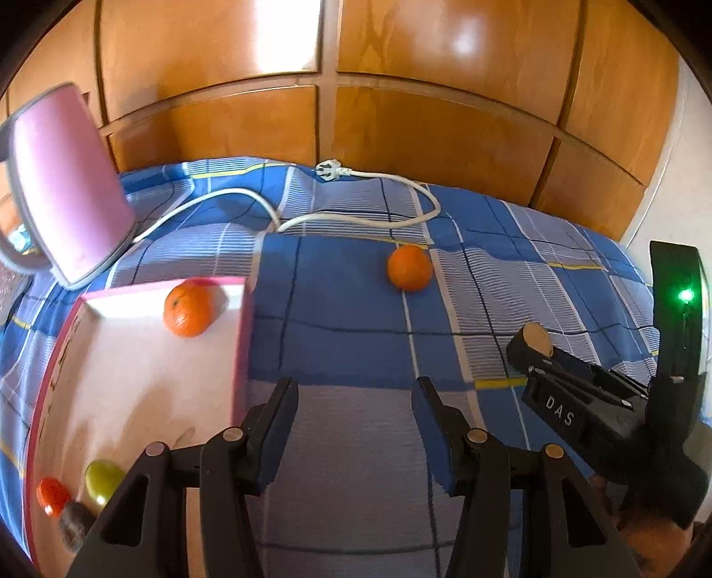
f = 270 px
(1) Could you check which is nearer to the camera, point 237,271 or point 252,146?
Solution: point 237,271
(2) Along the viewing direction, how far away is the blue checked bedspread at 356,311?
Solution: 21.1 cm
(3) Roughly how far is the blue checked bedspread at 356,311 from point 252,146 in the actual scene?
Solution: 30.2 cm
(4) For this image, determine the depth of point 436,461.
Solution: 7.1 cm
